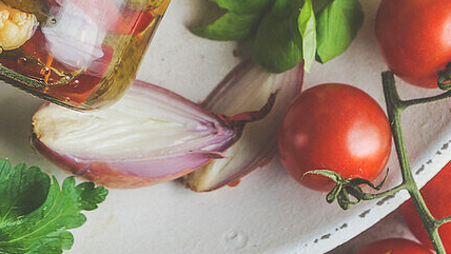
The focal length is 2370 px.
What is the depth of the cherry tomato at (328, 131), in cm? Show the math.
Edges: (278, 137), (392, 137)
Real size ~ 3.4 cm
Size in pixels = 392 - 278 = 114 px
Depth = focal length * real size / size in pixels = 2370 * 3.4 / 114 = 70.7 cm
